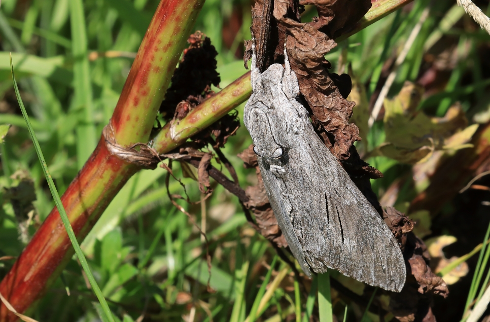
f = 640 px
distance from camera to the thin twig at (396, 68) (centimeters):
18
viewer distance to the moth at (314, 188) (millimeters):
116
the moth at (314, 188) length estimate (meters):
0.05
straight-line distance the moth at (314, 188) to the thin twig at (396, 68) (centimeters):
8
